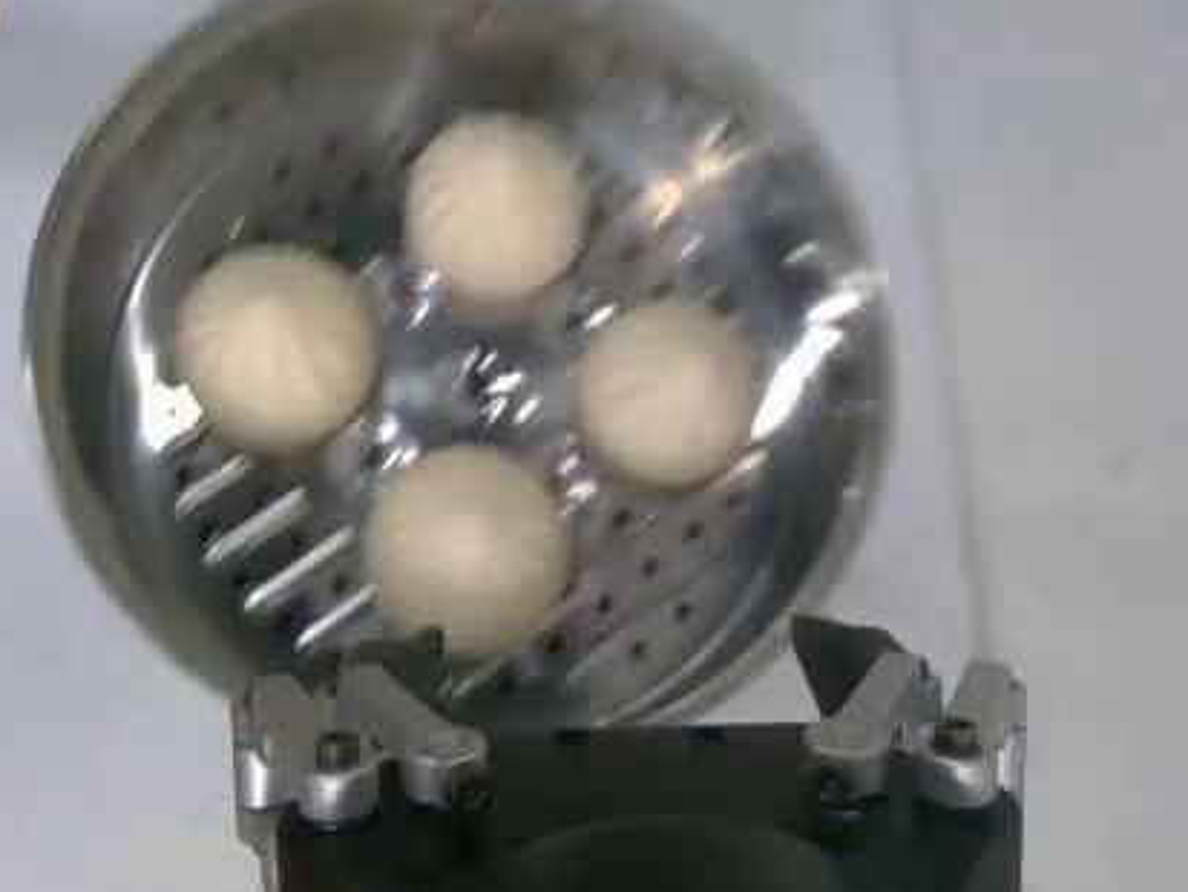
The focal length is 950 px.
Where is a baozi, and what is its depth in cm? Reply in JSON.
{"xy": [496, 208], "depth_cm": 36.7}
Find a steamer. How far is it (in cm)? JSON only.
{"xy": [73, 269], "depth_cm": 31.9}
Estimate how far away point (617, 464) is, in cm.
37.6
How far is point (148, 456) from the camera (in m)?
0.36
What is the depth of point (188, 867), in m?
0.45
